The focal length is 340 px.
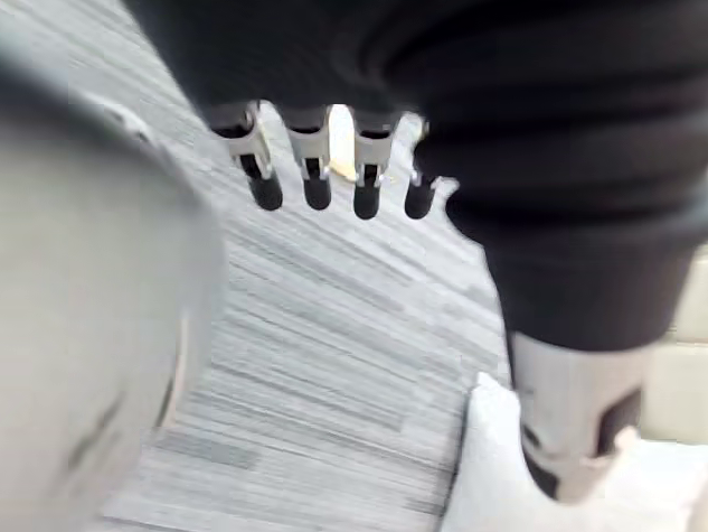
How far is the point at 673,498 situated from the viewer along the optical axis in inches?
18.35

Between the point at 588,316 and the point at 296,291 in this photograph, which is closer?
the point at 588,316

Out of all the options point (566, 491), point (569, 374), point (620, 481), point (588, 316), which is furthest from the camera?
point (620, 481)

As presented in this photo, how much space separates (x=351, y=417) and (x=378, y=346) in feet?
0.443

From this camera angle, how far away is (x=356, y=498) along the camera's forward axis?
587 mm

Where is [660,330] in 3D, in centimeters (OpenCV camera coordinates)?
(6.1, 1.3, 6.4)

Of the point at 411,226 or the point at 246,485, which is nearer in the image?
the point at 246,485

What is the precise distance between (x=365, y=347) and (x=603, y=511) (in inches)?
17.97

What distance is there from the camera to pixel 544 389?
0.374 feet

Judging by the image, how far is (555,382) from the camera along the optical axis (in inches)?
4.30

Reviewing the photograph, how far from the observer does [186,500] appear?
486 millimetres

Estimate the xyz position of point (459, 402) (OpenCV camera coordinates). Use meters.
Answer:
(0.220, 0.287, 0.692)

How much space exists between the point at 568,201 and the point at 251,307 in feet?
1.810

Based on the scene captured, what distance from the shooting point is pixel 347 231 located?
0.646m

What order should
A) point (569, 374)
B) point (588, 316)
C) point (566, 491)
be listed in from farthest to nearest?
point (566, 491) > point (569, 374) > point (588, 316)

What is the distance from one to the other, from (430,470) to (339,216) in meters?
0.527

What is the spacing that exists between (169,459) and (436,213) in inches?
25.29

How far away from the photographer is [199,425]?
19.94 inches

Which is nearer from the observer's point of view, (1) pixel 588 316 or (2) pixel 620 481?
(1) pixel 588 316

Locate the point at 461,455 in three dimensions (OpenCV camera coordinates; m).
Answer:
(0.221, 0.391, 0.679)

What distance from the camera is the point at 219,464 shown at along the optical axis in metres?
0.510

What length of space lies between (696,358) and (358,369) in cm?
65.0

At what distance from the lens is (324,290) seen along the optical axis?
613 mm
